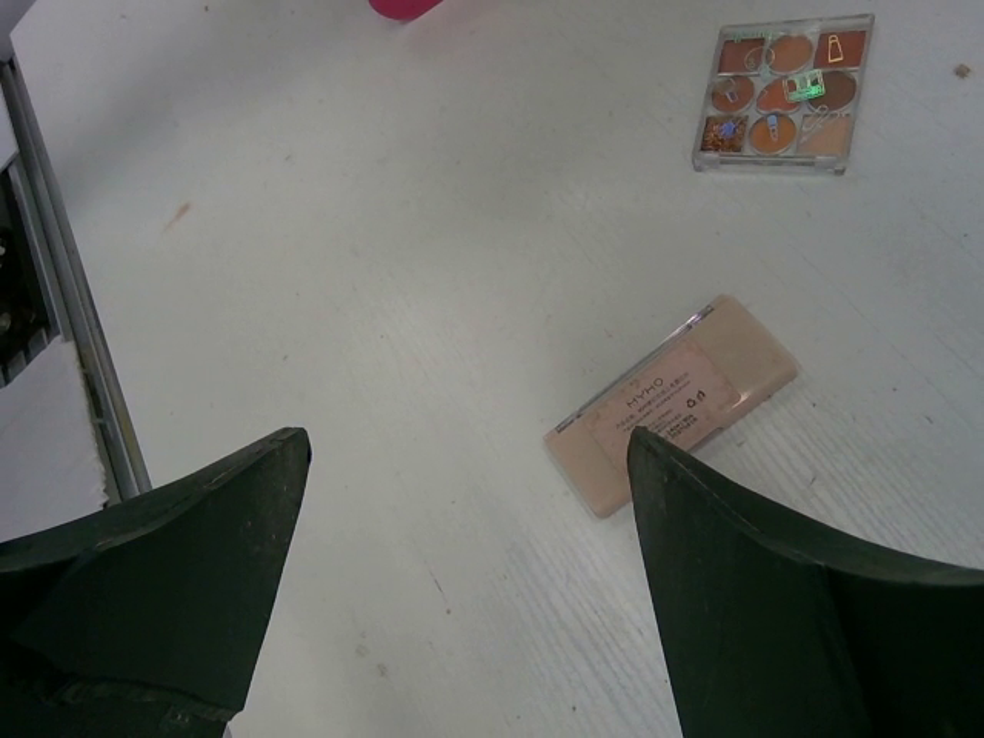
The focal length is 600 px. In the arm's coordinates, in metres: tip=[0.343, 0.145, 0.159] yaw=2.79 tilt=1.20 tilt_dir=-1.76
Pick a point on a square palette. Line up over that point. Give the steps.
Square palette: pixel (784, 88)
Spot straight below the gripper: (597, 491)
Error right in the image ≈ 0.097 m
Error up in the image ≈ 0.179 m
Image right, in the arm's axes = (cos(yaw), sin(yaw)) = (cos(2.79), sin(2.79)) = (-0.939, 0.344)
Image up, in the arm's axes = (-sin(yaw), cos(yaw)) = (-0.344, -0.939)
Move = error right × image right + error up × image up = 0.097 × (-0.939, 0.344) + 0.179 × (-0.344, -0.939) = (-0.153, -0.135) m
Goal = tip + move = (0.343, 0.145) + (-0.153, -0.135) = (0.190, 0.010) m
Distance to move = √((-0.153)² + (-0.135)²) = 0.204 m
Lined up already (within 0.02 m)? 0.204 ≥ 0.02, so no
